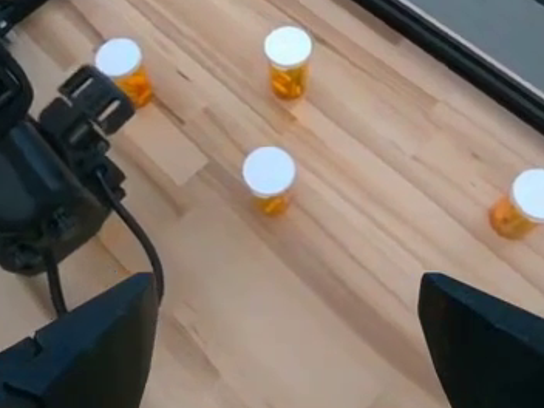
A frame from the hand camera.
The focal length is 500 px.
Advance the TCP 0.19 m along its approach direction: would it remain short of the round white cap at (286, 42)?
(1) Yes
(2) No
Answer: (1) Yes
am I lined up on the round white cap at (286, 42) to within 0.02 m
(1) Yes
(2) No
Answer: (2) No
